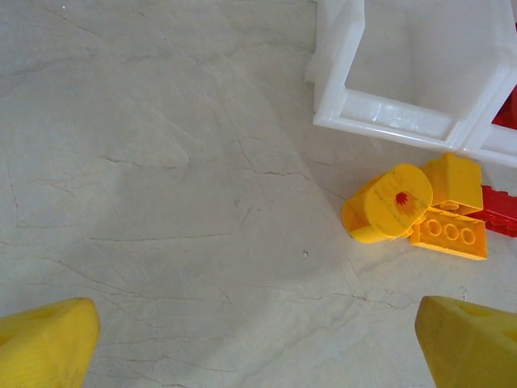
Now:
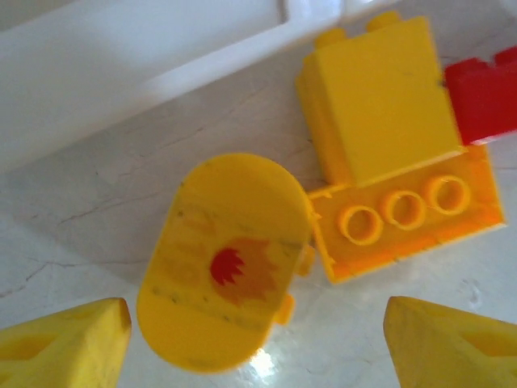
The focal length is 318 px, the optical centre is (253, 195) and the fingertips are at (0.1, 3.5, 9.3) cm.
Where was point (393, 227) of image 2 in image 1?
[445, 235]
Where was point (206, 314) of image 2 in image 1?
[389, 211]
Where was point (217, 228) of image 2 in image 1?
[402, 184]
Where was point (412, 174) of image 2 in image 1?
[458, 220]
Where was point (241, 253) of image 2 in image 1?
[407, 197]
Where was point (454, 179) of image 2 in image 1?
[471, 231]
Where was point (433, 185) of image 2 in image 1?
[463, 229]
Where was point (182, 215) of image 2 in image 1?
[393, 174]
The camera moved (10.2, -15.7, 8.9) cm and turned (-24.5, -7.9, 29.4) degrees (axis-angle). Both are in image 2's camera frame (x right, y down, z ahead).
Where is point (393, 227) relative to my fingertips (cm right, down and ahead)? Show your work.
Match in image 1: (445, 235)
Lens distortion: small
Without the rotation = (445, 235) rotated by (24.5, 7.9, -29.4) degrees = (492, -41)
Shift in y = -41 - 227 = -268 px
Pixels from centre = -41 - 195 = -236 px
Depth = (focal length * move down - pixels from centre * move ahead) / shift = (318 * (-15.7) - (-236) * 8.9) / (-268) = (-4992.6 - (-2100.4)) / (-268) = -2892.2 / (-268) = 10.8 cm
Right of the camera = (x - centre x) * depth / focal length = (393 - 253) * 10.8 / 318 = 4.8 cm
Down from the camera = (y - centre y) * depth / focal length = (227 - 195) * 10.8 / 318 = 1.1 cm
From the fingertips = (right, down, depth) - fingertips = (4.8, 1.1, 10.8) - (0.1, 3.5, 9.3) = (4.7, -2.4, 1.5) cm
Between the fingers? no
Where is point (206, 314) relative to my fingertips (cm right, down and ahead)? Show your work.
Match in image 1: (389, 211)
Lens distortion: small
Without the rotation = (389, 211) rotated by (24.5, 7.9, -29.4) degrees = (414, -30)
Shift in y = -30 - 314 = -344 px
Pixels from centre = -30 - 195 = -225 px
Depth = (focal length * move down - pixels from centre * move ahead) / shift = (318 * (-15.7) - (-225) * 8.9) / (-344) = (-4992.6 - (-2002.5)) / (-344) = -2990.1 / (-344) = 8.7 cm
Right of the camera = (x - centre x) * depth / focal length = (206 - 253) * 8.7 / 318 = -1.3 cm
Down from the camera = (y - centre y) * depth / focal length = (314 - 195) * 8.7 / 318 = 3.3 cm
From the fingertips = (right, down, depth) - fingertips = (-1.3, 3.3, 8.7) - (0.1, 3.5, 9.3) = (-1.4, -0.2, -0.6) cm
Between the fingers? yes
